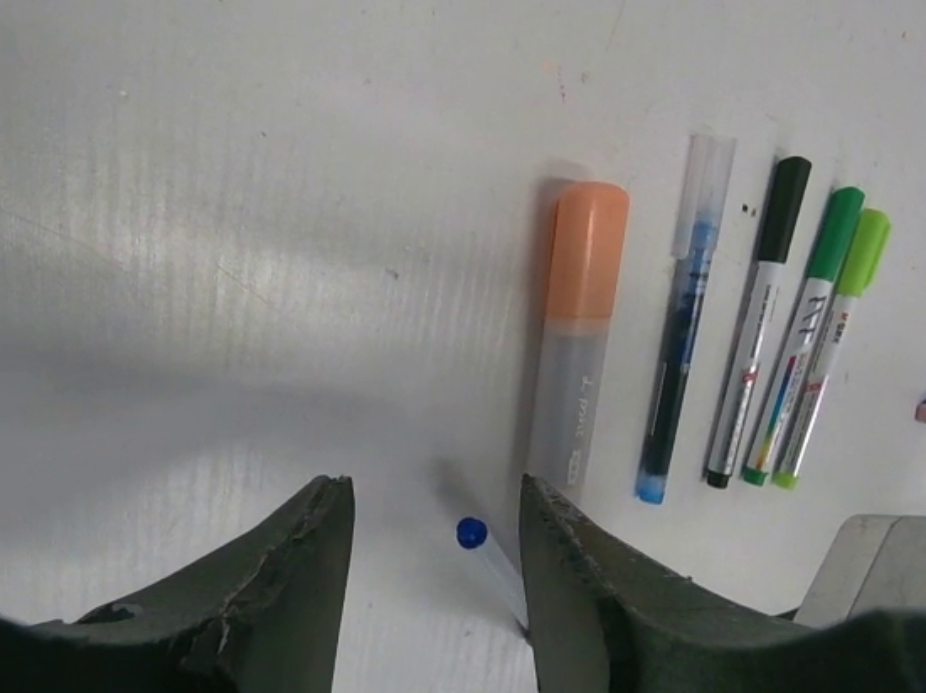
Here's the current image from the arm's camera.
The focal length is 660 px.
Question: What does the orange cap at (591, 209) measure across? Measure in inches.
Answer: 0.8 inches.

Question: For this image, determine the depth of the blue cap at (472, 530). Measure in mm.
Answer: 211 millimeters.

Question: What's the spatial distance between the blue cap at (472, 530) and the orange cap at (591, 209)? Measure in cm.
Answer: 10.5 centimeters.

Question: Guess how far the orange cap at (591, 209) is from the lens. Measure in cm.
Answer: 19.4 centimeters.

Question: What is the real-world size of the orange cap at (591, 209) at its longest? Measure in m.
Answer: 0.040 meters.

